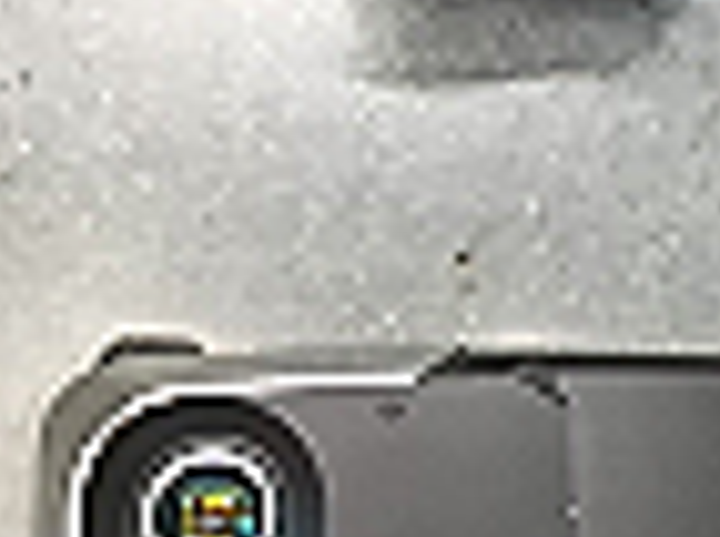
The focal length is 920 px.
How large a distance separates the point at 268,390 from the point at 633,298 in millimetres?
444

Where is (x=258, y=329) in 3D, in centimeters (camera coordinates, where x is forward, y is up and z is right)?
(70.4, -4.6, -7.2)

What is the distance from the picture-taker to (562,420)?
0.460 meters

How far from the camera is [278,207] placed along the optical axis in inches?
28.28

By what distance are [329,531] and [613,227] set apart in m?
0.455

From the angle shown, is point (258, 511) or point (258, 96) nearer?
point (258, 511)

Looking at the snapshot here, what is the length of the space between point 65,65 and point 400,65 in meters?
0.239

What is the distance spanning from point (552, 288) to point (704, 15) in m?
0.301

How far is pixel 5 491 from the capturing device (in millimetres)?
672

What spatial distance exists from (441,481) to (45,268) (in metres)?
0.363

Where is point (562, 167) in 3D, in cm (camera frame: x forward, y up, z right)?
(77.3, 8.6, 17.2)

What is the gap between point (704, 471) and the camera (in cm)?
51.4

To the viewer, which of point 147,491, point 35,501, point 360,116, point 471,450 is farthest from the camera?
point 360,116

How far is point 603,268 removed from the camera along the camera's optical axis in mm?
773

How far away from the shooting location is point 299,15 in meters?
0.739

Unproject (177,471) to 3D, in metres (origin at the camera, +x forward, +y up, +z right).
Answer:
(0.402, -0.086, -0.075)

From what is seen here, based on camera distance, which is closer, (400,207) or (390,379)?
(390,379)

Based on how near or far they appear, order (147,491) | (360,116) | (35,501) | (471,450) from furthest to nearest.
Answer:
(360,116) > (35,501) > (471,450) > (147,491)

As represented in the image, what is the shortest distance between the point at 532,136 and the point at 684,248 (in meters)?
0.173

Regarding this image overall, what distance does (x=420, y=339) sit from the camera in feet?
2.386

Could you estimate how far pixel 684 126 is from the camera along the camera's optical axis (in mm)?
807

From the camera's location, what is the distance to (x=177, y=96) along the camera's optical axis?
0.714 m

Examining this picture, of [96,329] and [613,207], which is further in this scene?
[613,207]
